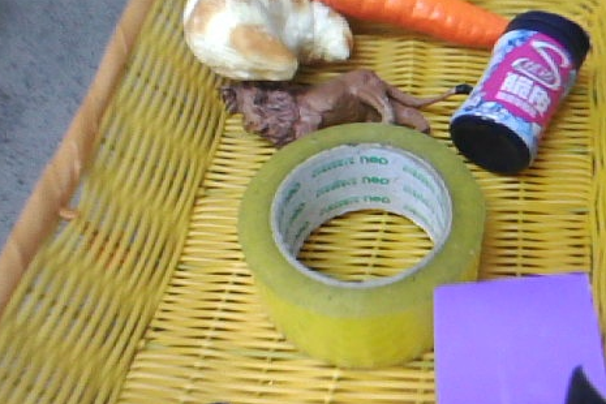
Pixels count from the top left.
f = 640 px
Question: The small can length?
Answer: 8.9 centimetres

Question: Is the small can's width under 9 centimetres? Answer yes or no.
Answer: yes

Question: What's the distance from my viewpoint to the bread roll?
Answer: 32.8 centimetres

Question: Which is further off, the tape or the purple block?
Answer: the tape

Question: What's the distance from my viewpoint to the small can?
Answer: 32.8 centimetres

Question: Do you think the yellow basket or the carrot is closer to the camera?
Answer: the yellow basket

